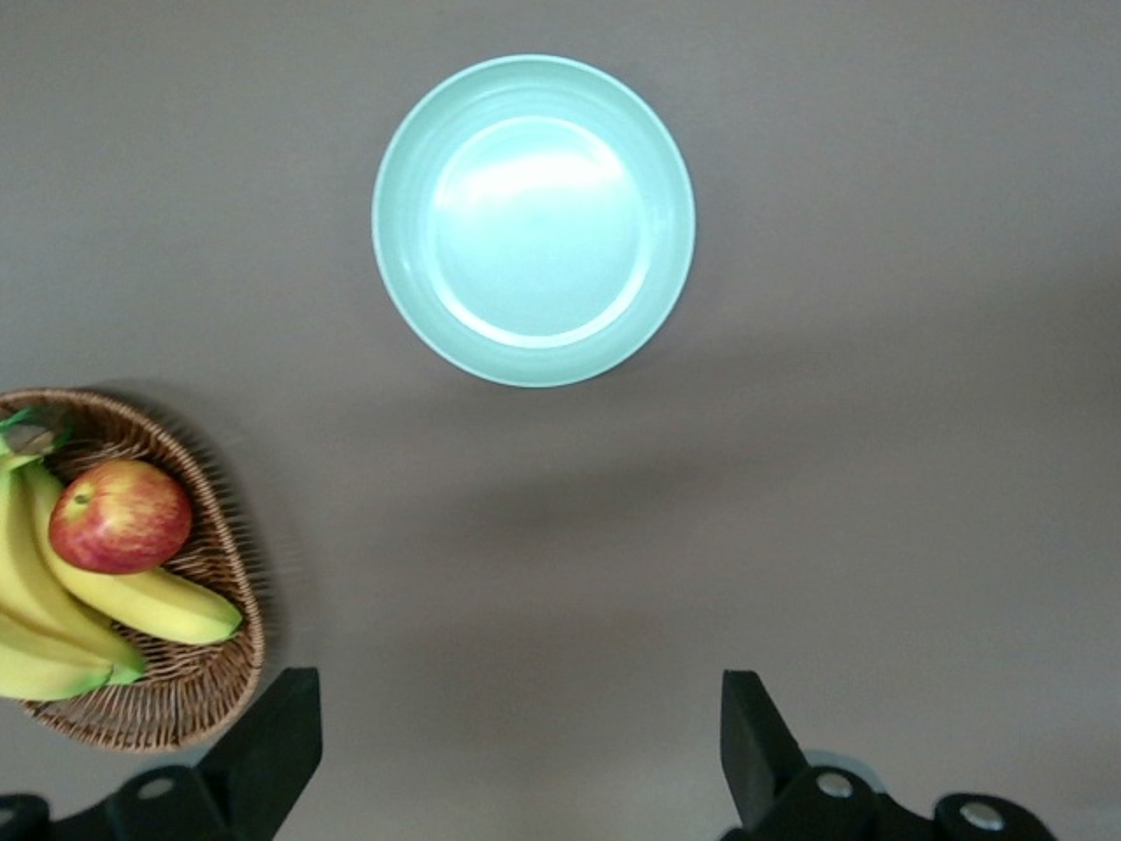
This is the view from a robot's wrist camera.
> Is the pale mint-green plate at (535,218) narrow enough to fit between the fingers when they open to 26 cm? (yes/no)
yes
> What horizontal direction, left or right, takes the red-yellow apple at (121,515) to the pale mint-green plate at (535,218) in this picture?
right
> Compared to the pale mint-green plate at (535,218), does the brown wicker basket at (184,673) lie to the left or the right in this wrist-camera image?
left
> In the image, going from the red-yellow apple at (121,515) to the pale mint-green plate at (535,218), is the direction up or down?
up
